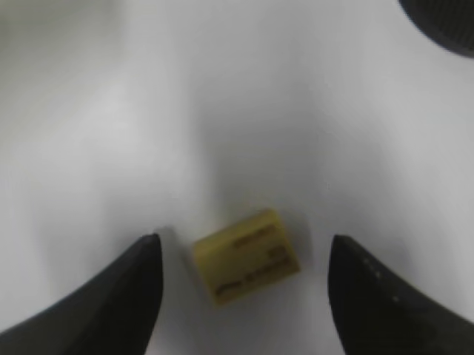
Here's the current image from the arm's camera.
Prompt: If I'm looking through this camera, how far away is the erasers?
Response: About 5 inches.

